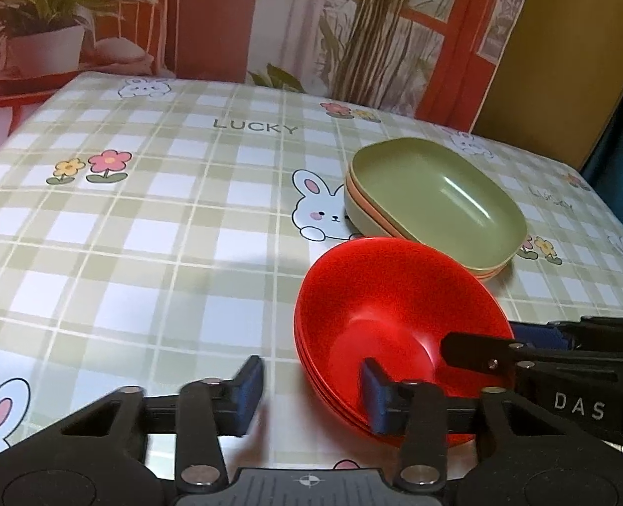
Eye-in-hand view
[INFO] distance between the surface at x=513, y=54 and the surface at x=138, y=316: 25.8 inches
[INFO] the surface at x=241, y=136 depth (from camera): 14.9 inches
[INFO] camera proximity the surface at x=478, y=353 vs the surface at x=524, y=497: the surface at x=524, y=497
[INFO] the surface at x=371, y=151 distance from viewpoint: 12.3 inches
